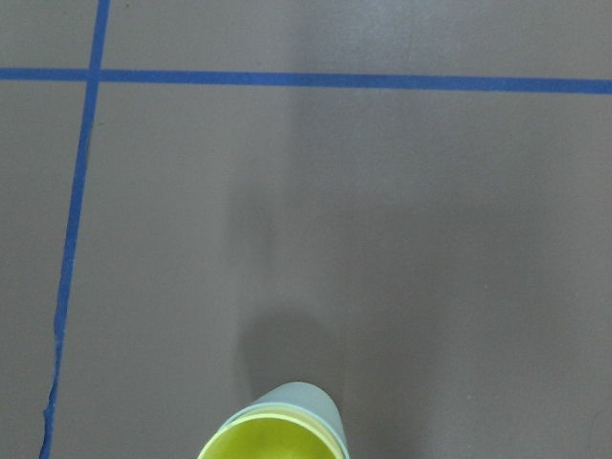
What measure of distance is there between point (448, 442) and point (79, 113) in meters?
0.367

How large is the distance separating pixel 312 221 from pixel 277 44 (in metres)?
0.138

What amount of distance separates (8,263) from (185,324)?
0.504 ft

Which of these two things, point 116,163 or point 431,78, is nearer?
point 431,78

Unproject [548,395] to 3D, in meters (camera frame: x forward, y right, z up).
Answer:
(0.293, 0.161, -0.111)

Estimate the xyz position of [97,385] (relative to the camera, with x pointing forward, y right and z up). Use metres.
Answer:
(0.329, -0.156, -0.118)

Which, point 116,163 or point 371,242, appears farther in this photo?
point 116,163

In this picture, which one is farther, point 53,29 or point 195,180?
point 53,29

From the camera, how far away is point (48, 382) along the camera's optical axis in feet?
1.093

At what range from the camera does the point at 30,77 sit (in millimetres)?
358

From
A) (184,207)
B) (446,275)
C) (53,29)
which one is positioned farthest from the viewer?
(53,29)

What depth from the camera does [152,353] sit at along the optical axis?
0.326 m

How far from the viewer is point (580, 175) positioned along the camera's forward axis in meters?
0.302

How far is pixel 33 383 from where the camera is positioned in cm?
33.4

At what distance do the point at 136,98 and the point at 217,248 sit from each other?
13.6 centimetres

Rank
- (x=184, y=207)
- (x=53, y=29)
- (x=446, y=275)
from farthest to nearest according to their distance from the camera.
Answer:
(x=53, y=29) → (x=184, y=207) → (x=446, y=275)

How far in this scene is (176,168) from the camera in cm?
33.6

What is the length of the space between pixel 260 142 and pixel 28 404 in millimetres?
266

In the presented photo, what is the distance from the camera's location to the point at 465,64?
317mm

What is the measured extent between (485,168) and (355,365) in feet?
0.543

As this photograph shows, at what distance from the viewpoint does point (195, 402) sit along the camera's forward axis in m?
0.319

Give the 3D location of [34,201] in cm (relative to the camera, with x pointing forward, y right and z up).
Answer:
(34.8, -21.4, 2.1)

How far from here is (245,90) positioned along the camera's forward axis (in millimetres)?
335
